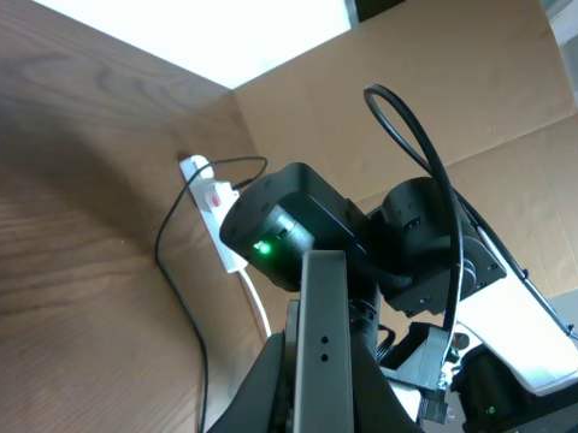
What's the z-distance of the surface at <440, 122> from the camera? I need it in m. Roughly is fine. 0.93m
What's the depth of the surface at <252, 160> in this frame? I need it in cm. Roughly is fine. 103cm
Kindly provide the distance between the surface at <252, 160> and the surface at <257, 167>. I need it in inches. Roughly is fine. 1in
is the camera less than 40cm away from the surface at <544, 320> yes
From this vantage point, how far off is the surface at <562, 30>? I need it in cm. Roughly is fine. 253cm
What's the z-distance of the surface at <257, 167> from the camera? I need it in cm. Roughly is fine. 105cm
